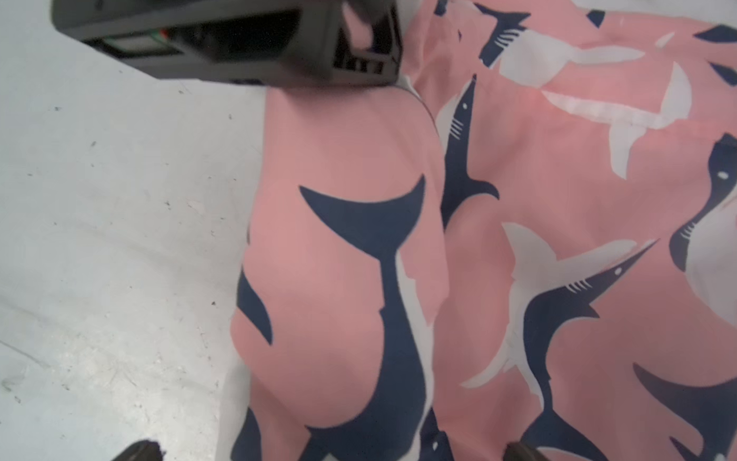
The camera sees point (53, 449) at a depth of 5.7 inches.
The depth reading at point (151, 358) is 6.3 inches.
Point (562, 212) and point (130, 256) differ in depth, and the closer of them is point (130, 256).
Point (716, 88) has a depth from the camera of 9.0 inches.
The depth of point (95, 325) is 6.2 inches.
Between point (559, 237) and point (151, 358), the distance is 8.8 inches.
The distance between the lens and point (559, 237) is 8.1 inches.
